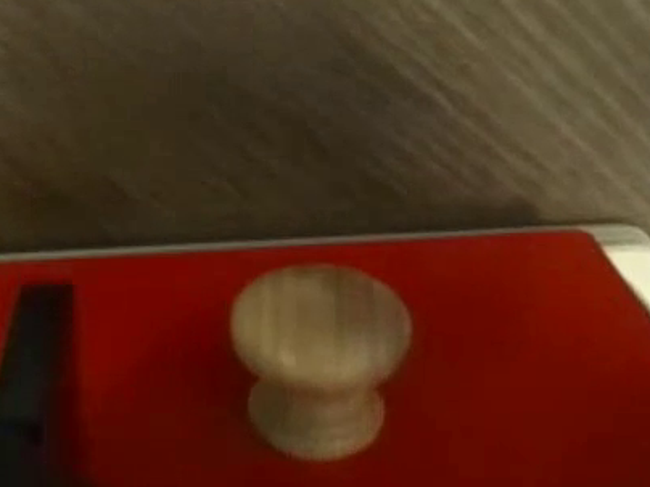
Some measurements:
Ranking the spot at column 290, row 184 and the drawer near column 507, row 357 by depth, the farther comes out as the spot at column 290, row 184.
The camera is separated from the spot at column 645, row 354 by 18.4 centimeters.
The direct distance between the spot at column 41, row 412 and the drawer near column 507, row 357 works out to 8.3 centimeters.
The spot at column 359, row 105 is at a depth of 20.6 centimeters.
